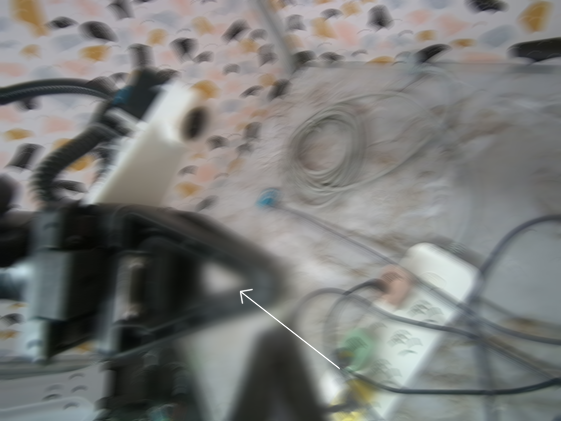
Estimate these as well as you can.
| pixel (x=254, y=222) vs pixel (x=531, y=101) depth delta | 0.205 metres |
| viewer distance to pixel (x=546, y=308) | 0.257 metres |
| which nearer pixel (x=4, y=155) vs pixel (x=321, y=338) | pixel (x=321, y=338) |
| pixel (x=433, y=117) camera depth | 0.407 metres |
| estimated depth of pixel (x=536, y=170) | 0.305 metres |
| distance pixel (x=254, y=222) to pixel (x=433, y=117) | 0.390 metres |
